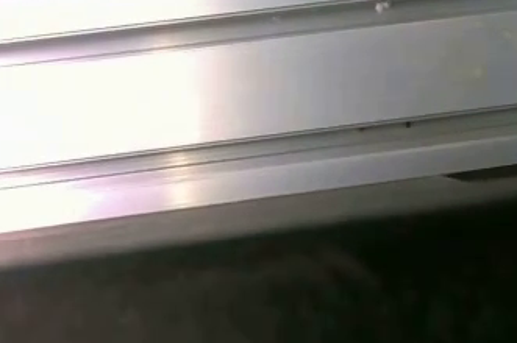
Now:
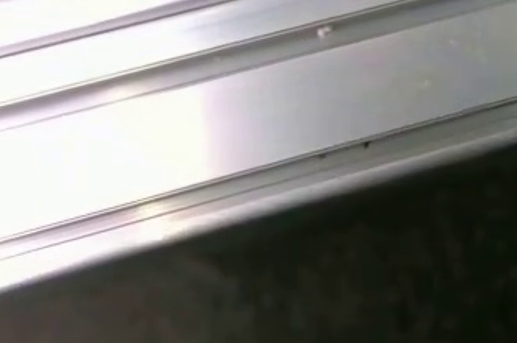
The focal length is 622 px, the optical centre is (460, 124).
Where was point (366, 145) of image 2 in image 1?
[408, 125]
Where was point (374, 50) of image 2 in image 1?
[426, 32]
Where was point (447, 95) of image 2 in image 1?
[492, 86]
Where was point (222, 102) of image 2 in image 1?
[273, 61]
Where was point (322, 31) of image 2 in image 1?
[380, 6]
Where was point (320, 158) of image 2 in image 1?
[360, 131]
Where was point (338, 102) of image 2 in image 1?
[385, 77]
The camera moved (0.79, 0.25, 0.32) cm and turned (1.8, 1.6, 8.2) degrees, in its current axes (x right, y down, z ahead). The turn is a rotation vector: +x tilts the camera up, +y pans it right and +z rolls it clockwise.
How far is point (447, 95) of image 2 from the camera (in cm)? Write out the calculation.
In image 1: (492, 86)
Lens distortion: small
Without the rotation = (492, 86) rotated by (-1.8, -1.6, -8.2) degrees = (470, 103)
Shift in x = 470 − 447 = 23 px
Pixels from centre = 470 − 460 = 10 px
Depth = (focal length × move right − pixels from centre × move ahead) / shift = (622 × 0.79 − 10 × 0.32) / 23 = (491.38 − 3.2) / 23 = 488.18 / 23 = 21.2 cm
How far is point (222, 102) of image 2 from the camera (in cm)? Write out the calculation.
In image 1: (273, 61)
Lens distortion: small
Without the rotation = (273, 61) rotated by (-1.8, -1.6, -8.2) degrees = (249, 109)
Shift in x = 249 − 222 = 27 px
Pixels from centre = 249 − 460 = -211 px
Depth = (focal length × move right − pixels from centre × move ahead) / shift = (622 × 0.79 − (-211) × 0.32) / 27 = (491.38 − (-67.52)) / 27 = 558.9 / 27 = 20.7 cm
